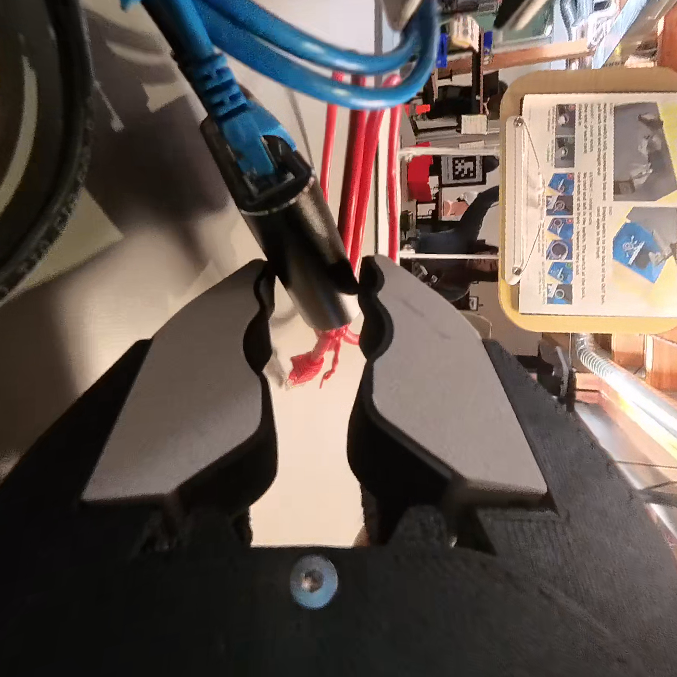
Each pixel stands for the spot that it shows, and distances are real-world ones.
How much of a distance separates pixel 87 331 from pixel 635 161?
0.644 metres

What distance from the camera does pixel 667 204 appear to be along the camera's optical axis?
53.1 centimetres

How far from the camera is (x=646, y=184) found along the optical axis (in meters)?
0.526

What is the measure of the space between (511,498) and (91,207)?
0.117 m

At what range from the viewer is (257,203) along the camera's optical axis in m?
0.099

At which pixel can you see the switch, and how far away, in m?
(293, 225), 0.103 m

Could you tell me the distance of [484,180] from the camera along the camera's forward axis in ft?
9.010

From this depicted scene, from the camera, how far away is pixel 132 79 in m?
0.116

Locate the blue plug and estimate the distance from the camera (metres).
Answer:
(239, 127), 0.089 metres

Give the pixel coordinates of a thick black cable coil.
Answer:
[76, 116]

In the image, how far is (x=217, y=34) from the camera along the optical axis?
0.084 m

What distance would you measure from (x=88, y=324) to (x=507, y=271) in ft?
1.716

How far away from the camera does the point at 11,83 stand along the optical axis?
0.275 ft

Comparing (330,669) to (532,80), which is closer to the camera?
(330,669)

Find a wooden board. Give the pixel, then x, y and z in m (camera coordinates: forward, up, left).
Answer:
[644,203], at (0.529, 0.176, -0.382)

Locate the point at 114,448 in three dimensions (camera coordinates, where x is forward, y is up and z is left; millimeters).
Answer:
(71, -17, 38)

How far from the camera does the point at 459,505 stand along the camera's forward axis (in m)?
0.067

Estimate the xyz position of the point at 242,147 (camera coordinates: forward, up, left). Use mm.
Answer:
(92, 45, 23)

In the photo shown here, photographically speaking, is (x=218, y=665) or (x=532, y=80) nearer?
(x=218, y=665)

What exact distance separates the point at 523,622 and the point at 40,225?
10.0 cm
